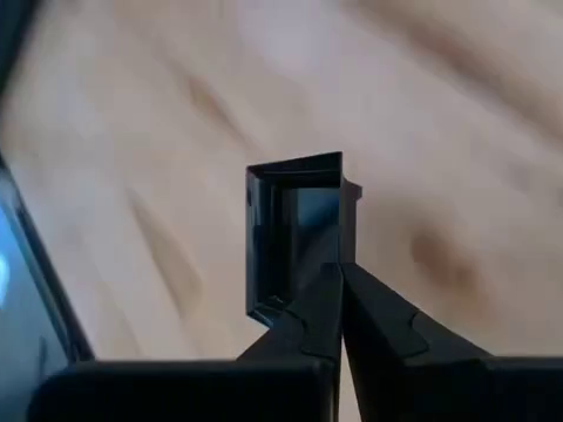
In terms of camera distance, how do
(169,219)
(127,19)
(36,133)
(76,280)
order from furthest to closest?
(36,133), (76,280), (127,19), (169,219)

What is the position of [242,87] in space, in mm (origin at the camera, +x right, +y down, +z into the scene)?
(-23, -75, 235)

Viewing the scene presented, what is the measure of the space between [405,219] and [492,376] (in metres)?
0.146

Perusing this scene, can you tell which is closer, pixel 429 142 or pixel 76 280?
pixel 429 142

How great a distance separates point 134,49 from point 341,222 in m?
0.257

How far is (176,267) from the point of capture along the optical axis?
0.263 m

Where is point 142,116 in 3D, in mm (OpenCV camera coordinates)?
(-103, -70, 291)

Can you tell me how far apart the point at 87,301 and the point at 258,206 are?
0.255 meters

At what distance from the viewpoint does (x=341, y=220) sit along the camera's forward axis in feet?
0.394

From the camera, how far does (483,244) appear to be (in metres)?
0.154

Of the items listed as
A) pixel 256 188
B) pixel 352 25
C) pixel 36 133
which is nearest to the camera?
pixel 256 188

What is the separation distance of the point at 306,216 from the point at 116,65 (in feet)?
0.840

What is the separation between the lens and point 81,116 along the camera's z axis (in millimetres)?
341

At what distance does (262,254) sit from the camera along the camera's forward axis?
133mm

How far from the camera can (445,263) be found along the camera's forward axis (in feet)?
0.533

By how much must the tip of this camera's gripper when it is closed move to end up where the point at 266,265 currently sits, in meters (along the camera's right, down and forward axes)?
(-0.023, 0.000, 0.026)

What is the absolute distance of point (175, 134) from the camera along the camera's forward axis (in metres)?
0.268

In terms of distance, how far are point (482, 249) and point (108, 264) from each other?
0.887ft

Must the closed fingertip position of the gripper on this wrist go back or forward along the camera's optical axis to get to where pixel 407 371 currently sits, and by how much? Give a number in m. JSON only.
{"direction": "back", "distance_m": 0.055}

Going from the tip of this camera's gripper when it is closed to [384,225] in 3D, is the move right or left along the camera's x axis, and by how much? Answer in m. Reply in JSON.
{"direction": "right", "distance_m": 0.031}

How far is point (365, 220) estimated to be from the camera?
7.28 inches

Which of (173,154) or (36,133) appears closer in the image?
(173,154)

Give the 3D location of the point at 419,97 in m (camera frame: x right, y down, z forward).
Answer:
(0.064, -0.052, 0.172)

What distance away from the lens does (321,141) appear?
0.201 metres

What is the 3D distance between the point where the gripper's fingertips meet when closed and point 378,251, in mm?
78

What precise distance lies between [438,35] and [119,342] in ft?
0.970

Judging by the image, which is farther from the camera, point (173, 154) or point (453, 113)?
point (173, 154)
